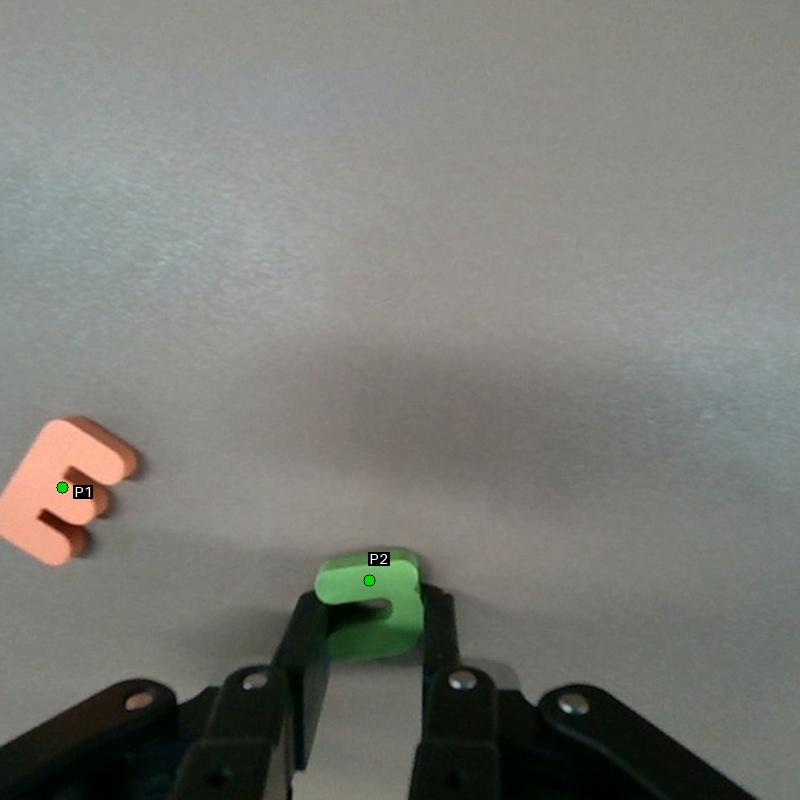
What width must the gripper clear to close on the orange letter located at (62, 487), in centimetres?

2.1

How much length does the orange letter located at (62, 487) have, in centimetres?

3.3

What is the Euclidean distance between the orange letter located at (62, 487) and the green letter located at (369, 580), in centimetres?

7.3

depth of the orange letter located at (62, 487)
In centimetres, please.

14.5

